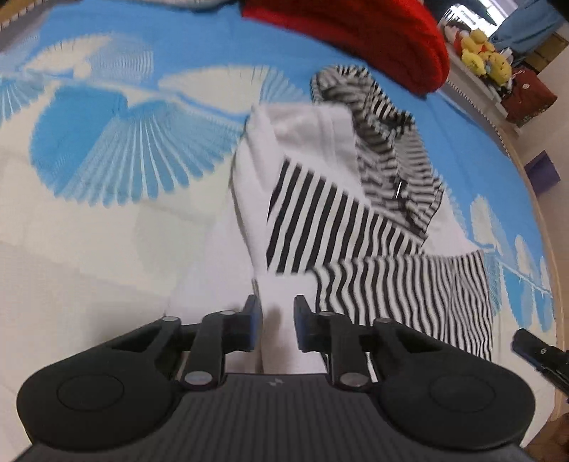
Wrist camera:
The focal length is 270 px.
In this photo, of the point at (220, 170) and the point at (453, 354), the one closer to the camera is the point at (453, 354).
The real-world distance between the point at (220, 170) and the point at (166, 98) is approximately 11.9 centimeters.
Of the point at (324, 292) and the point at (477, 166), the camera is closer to the point at (324, 292).
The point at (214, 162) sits 26.0 centimeters from the camera.
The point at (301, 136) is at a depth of 29.7 centimeters.
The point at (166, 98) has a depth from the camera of 26.0 centimeters.
